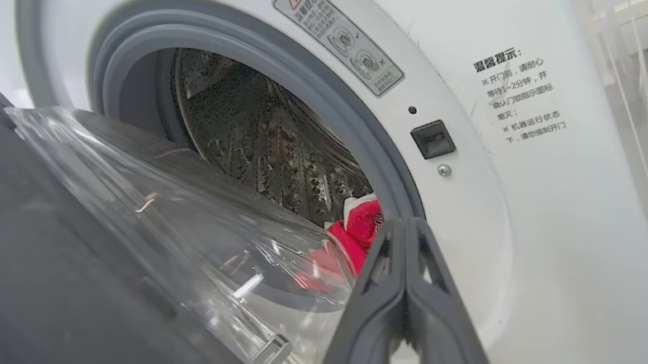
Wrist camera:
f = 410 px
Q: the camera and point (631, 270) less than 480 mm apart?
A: yep
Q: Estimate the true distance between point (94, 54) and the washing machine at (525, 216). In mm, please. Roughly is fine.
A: 349 mm
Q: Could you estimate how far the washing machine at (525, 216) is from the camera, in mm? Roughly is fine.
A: 209 mm
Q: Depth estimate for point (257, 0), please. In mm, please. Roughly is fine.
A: 241 mm
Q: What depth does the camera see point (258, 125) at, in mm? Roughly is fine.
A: 733 mm
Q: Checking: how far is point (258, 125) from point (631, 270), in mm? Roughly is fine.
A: 624 mm
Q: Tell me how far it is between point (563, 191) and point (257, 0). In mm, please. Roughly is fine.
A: 197 mm
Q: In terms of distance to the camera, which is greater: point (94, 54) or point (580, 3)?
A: point (94, 54)
